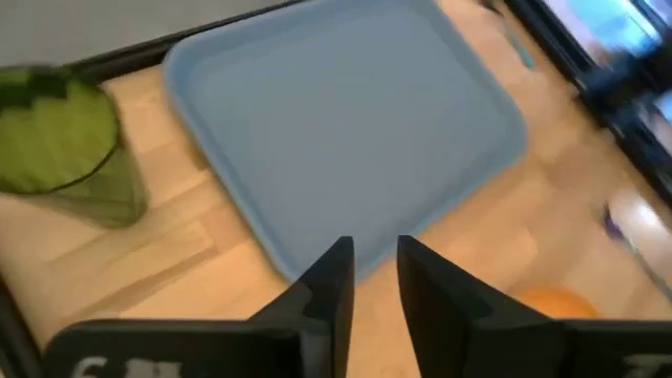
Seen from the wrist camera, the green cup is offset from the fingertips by twenty-five centimetres left.
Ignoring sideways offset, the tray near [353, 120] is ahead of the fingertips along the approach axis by thirty-seven centimetres.
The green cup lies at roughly twenty-nine centimetres from the camera.
